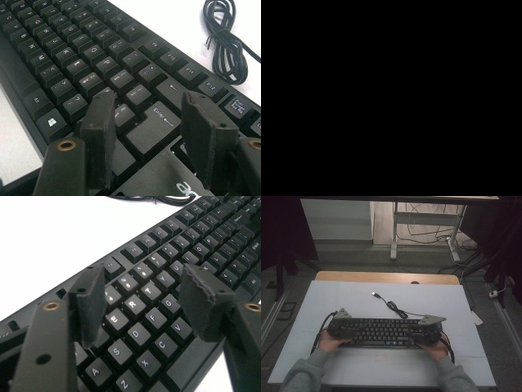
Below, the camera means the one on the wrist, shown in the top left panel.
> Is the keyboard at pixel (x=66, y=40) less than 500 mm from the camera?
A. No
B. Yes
B
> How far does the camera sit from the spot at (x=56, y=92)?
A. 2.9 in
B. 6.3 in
B
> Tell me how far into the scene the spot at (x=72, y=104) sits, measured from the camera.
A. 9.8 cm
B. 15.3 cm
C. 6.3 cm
B
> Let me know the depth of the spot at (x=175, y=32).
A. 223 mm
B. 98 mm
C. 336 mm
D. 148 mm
A
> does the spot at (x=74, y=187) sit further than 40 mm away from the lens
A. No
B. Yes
B
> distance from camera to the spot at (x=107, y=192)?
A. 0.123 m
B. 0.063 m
A
